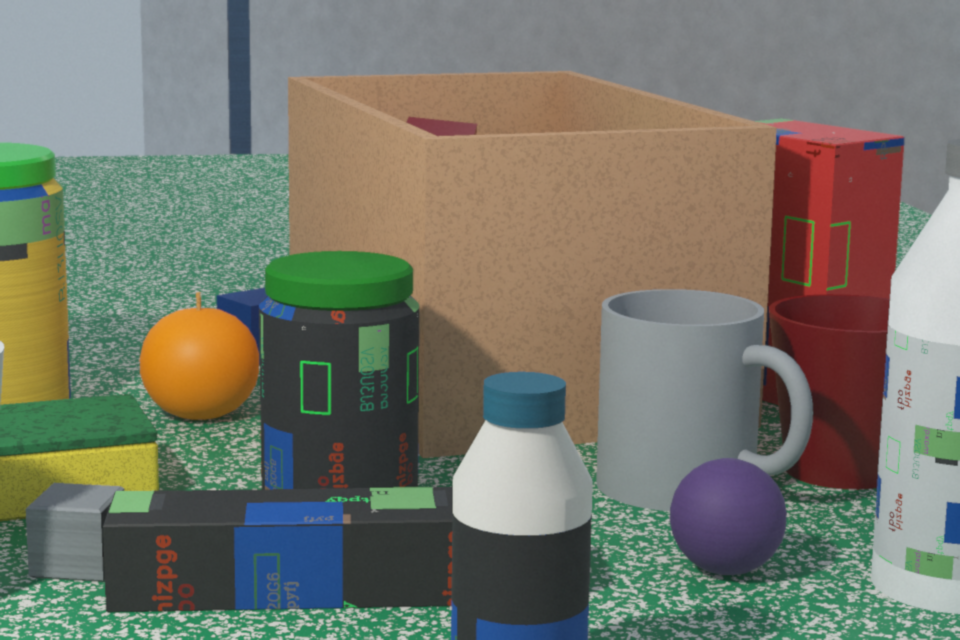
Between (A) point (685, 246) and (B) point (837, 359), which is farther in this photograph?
(A) point (685, 246)

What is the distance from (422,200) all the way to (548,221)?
0.070 metres

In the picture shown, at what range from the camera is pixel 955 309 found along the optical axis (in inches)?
29.68

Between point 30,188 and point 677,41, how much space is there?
13.650 ft

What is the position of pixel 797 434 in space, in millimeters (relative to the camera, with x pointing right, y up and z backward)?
(151, -55, -881)

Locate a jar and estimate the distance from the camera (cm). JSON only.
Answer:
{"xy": [339, 372], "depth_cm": 86.0}

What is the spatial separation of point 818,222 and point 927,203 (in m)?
3.695

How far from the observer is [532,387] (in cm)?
66.5

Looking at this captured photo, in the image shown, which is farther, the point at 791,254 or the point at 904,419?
the point at 791,254

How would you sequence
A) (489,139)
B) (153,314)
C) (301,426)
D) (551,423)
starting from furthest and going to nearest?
(153,314) > (489,139) > (301,426) > (551,423)

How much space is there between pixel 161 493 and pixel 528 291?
258mm

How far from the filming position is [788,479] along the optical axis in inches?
37.53

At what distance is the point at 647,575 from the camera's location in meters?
0.819

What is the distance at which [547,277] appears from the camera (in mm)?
979

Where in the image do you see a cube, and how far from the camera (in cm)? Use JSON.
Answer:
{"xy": [68, 532], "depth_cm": 79.7}

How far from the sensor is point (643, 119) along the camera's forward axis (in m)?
1.146

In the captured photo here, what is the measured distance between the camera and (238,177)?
1.866 metres

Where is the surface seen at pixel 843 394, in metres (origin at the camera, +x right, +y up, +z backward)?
(0.181, -0.037, -0.920)

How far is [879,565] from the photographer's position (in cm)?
80.5
